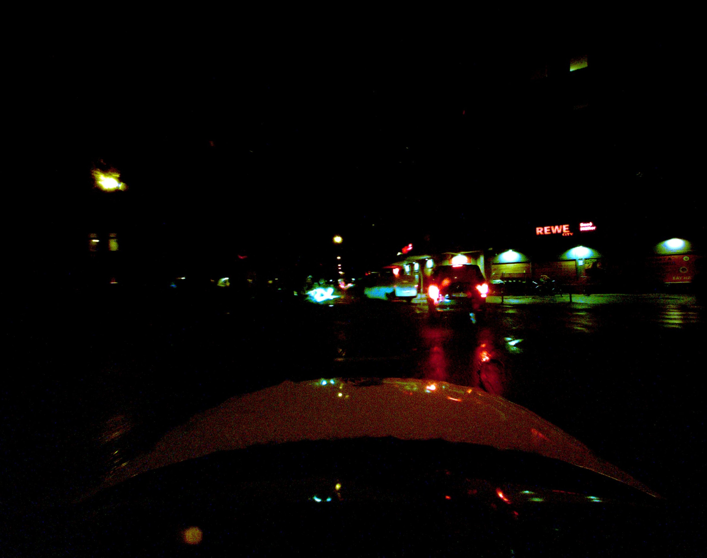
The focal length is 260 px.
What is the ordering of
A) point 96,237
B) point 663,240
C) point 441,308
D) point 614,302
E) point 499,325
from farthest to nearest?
point 96,237 → point 663,240 → point 614,302 → point 441,308 → point 499,325

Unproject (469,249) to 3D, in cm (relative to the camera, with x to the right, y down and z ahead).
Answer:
(885, -215, 2100)

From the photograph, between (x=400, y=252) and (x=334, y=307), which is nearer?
(x=334, y=307)

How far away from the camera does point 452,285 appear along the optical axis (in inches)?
350

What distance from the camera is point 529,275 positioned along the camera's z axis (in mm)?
19337

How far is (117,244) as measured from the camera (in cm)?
2983

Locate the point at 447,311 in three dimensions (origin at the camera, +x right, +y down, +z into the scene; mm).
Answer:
(2983, 1135, 8897)

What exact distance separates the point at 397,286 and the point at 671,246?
17.3 m

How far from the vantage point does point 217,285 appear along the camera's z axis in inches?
1149

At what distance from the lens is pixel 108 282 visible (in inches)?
1034

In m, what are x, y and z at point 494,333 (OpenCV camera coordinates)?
(3.66, 1.48, 7.13)

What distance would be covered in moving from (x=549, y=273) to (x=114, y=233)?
1501 inches

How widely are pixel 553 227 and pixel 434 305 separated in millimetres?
13555

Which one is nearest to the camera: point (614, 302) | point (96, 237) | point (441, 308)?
point (441, 308)

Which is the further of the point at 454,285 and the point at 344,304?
the point at 344,304

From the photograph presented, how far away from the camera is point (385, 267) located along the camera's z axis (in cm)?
4024

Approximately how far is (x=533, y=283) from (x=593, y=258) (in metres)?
3.89

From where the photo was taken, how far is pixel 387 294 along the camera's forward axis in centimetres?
1757

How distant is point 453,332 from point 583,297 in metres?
12.3

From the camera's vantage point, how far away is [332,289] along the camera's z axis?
37938 mm

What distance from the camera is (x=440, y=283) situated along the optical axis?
9.05 meters

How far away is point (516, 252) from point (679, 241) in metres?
8.81
